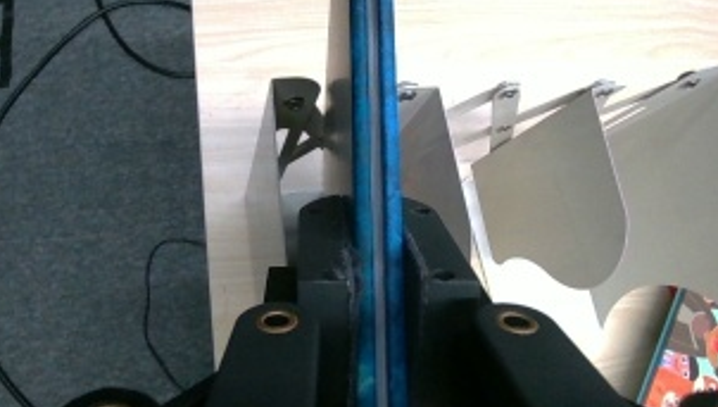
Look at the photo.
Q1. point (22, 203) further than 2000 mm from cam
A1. No.

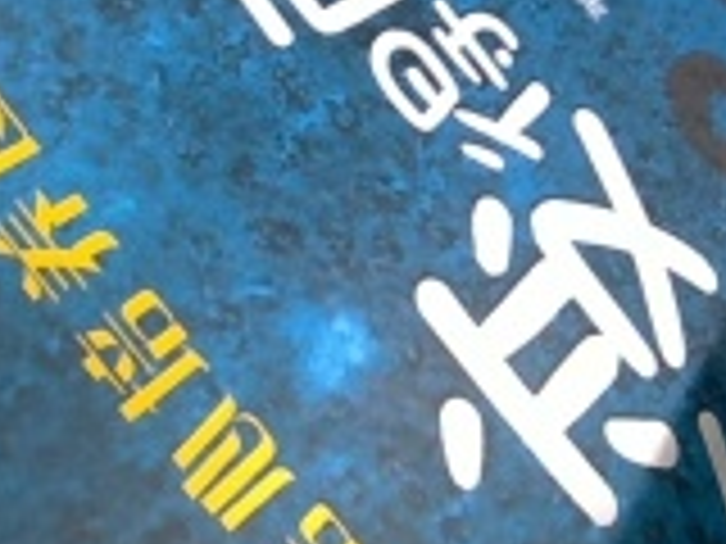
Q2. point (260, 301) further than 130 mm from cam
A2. No.

